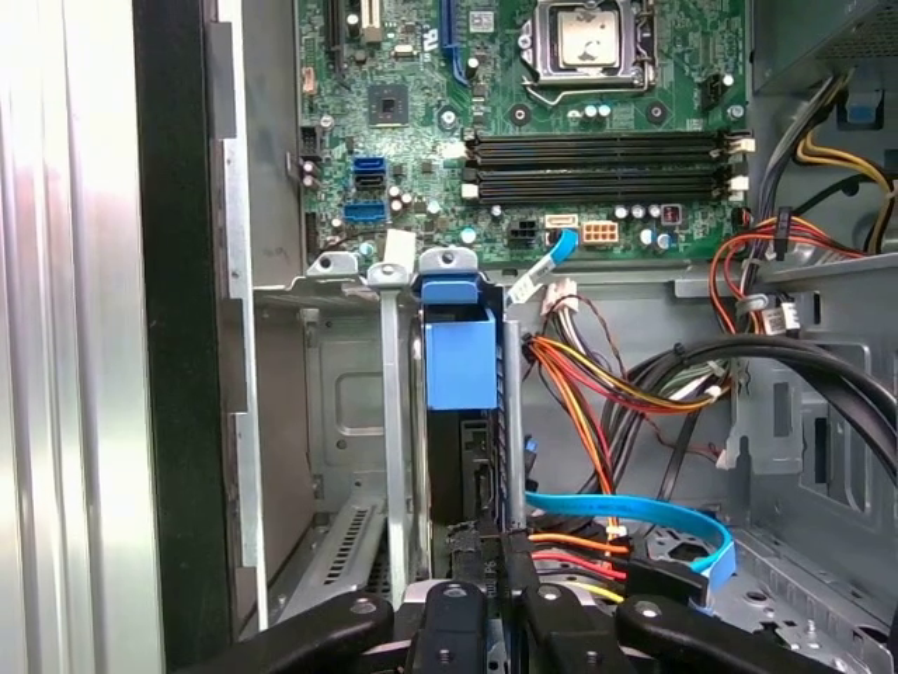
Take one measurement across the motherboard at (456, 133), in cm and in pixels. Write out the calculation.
Real size: about 24.0 cm
Edge pixels: (300, 133), (744, 133)
Size in the image = 744 - 300 = 444 px
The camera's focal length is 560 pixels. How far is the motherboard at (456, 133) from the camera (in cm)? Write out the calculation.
Depth = focal length * real size / size in the image = 560 * 24.0 / 444 = 30.3 cm
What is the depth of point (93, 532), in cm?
32.9
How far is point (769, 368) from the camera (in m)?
0.268
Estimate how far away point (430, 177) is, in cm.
30.7
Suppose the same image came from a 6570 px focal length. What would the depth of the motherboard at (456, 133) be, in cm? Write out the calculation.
Depth = focal length * real size / size in the image = 6570 * 24.0 / 444 = 355.1 cm
